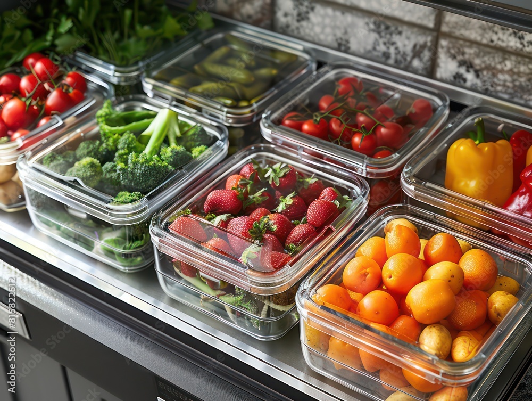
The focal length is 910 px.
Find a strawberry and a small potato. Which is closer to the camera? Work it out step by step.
Strawberry: pixel (223, 202), depth: about 86.4 cm
Small potato: pixel (435, 341), depth: about 73.2 cm
Comparison: 73.2 < 86.4
Closer: small potato
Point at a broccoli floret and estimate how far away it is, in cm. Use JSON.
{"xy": [86, 171], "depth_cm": 90.1}
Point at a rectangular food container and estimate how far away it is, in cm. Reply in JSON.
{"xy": [231, 264], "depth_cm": 80.9}
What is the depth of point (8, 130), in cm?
98.9
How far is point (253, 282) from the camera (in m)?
0.80
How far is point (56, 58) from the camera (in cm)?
109.8
